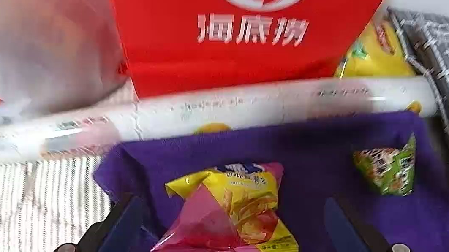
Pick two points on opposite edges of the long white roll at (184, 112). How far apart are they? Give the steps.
Physical size: about 3.4 cm
Edges: (183, 93), (187, 134)
Size in the image = sqrt((187 - 183)^2 + (134 - 93)^2) = 41 px
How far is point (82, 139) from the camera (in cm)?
18.8
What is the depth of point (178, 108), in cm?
20.4
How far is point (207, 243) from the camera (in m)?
0.150
